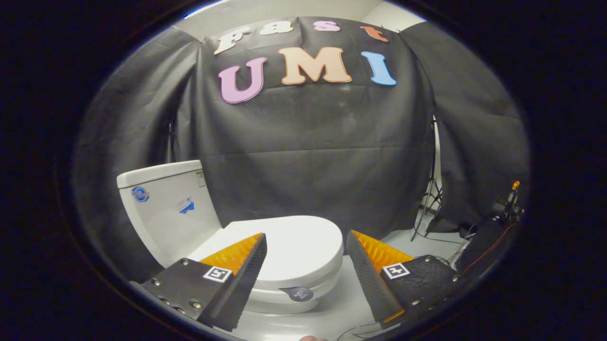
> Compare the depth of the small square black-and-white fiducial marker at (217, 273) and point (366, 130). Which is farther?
Point (366, 130) is farther.
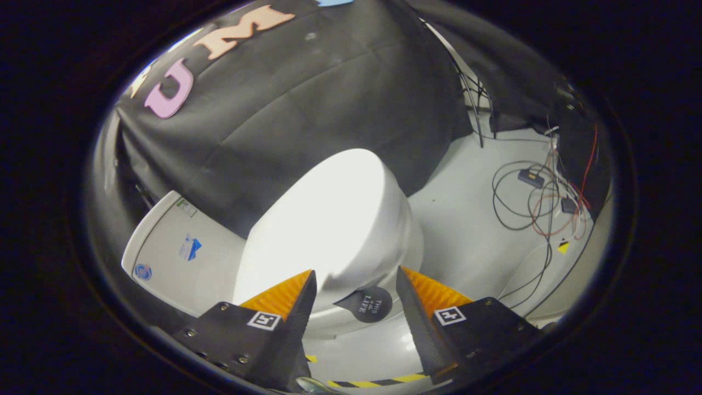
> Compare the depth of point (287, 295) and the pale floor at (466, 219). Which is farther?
The pale floor at (466, 219) is farther.
